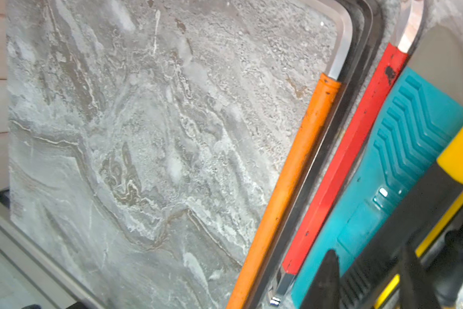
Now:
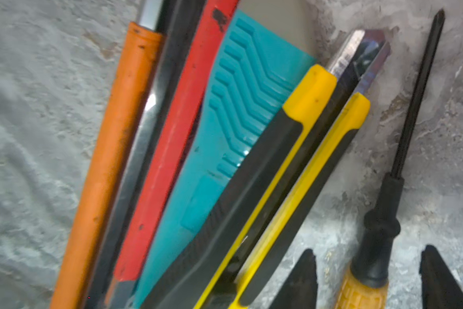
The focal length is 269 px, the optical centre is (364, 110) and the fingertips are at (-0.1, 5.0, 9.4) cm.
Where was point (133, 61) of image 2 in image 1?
[319, 103]
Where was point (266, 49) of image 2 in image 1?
[429, 102]
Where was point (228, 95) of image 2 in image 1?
[390, 138]
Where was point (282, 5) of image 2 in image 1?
[448, 65]
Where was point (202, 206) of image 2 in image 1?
[356, 229]
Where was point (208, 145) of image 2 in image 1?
[368, 177]
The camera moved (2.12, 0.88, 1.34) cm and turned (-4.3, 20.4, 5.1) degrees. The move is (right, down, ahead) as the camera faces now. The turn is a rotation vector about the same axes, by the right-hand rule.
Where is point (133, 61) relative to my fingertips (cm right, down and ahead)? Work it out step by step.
Match in image 1: (319, 103)
Lens distortion: small
Without the rotation = (319, 103) rotated by (4.3, -20.4, -5.1) degrees = (207, 89)
Parallax in x = 207 - 133 = 74 px
Pixels from centre = 207 - 364 = -157 px
Depth = (focal length * move right - pixels from centre * move ahead) / parallax = (269 * 2.12 - (-157) * 1.34) / 74 = (570.28 - (-210.38)) / 74 = 780.66 / 74 = 10.5 cm
Right of the camera = (x - centre x) * depth / focal length = (133 - 364) * 10.5 / 269 = -9.0 cm
Down from the camera = (y - centre y) * depth / focal length = (61 - 110) * 10.5 / 269 = -1.9 cm
Offset = (right, down, depth) - fingertips = (-9.0, -1.9, 10.5) - (-0.1, 5.0, 9.4) = (-8.9, -6.9, 1.1) cm
If I closed now, would that point be between the fingertips? no
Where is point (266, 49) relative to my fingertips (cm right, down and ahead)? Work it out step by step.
Match in image 1: (429, 102)
Lens distortion: small
Without the rotation = (429, 102) rotated by (4.3, -20.4, -5.1) degrees = (330, 80)
Parallax in x = 330 - 266 = 64 px
Pixels from centre = 330 - 364 = -34 px
Depth = (focal length * move right - pixels from centre * move ahead) / parallax = (269 * 2.12 - (-34) * 1.34) / 64 = (570.28 - (-45.56)) / 64 = 615.84 / 64 = 9.6 cm
Right of the camera = (x - centre x) * depth / focal length = (266 - 364) * 9.6 / 269 = -3.5 cm
Down from the camera = (y - centre y) * depth / focal length = (49 - 110) * 9.6 / 269 = -2.2 cm
Offset = (right, down, depth) - fingertips = (-3.5, -2.2, 9.6) - (-0.1, 5.0, 9.4) = (-3.4, -7.2, 0.2) cm
If I closed now, would that point be between the fingertips? no
